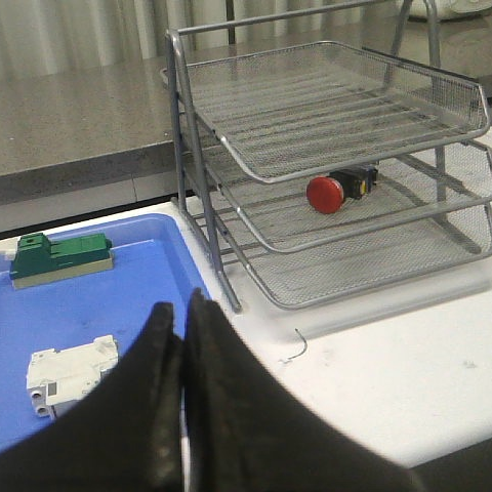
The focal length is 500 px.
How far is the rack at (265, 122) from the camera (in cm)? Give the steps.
Real size: about 35.3 cm
Edges: (177, 178), (488, 128)
Apparent size = sqrt((488 - 177)^2 + (178 - 128)^2) = 315 px
Depth = focal length * real size / apparent size = 500 * 35.3 / 315 = 56.0 cm
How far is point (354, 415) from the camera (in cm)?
39.7
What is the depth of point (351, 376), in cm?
43.1
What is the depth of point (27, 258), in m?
0.582
